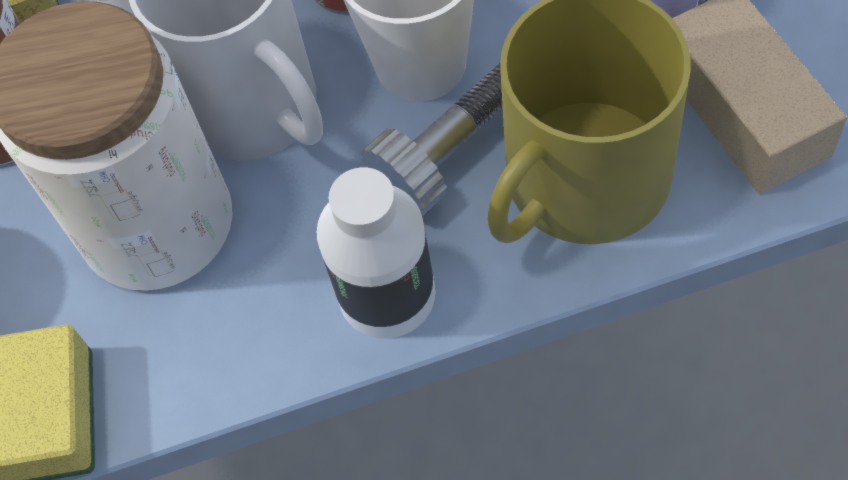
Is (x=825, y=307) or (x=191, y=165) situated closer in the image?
(x=191, y=165)

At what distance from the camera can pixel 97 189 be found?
59.4 cm

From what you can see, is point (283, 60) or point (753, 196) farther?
point (753, 196)

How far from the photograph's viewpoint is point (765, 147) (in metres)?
0.658

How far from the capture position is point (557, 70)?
2.263ft

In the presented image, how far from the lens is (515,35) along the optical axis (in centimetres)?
62.9

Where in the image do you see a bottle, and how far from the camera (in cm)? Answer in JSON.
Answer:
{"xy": [376, 254], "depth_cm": 60.0}

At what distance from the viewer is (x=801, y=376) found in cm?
148.4

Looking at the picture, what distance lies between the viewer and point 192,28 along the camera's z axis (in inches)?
28.56

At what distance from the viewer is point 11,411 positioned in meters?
0.634

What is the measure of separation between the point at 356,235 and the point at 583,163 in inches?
4.49

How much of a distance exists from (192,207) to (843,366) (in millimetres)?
1041

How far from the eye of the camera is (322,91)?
74.6 cm

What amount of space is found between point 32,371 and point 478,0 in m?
0.332

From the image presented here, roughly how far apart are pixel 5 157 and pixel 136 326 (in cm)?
13.3

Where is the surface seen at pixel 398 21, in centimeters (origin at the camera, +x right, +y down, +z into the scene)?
(-1.3, -11.1, 65.5)

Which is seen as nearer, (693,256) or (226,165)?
(693,256)

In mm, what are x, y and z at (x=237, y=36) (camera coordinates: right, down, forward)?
(-92, -100, 634)
